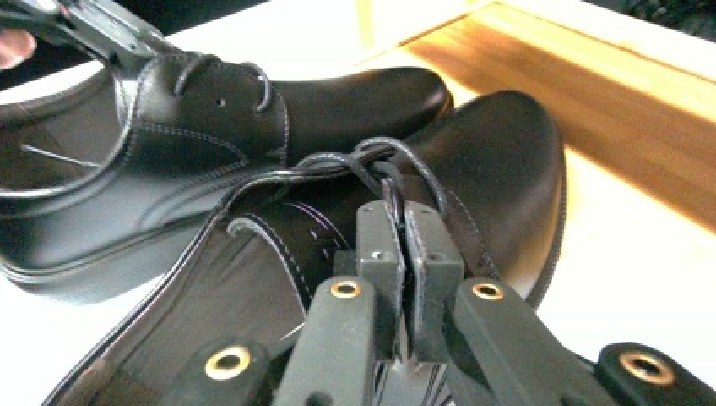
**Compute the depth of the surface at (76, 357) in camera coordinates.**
Approx. 0.199 m.

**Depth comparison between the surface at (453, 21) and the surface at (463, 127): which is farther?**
The surface at (453, 21).

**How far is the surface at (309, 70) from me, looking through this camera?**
Approx. 0.358 m.

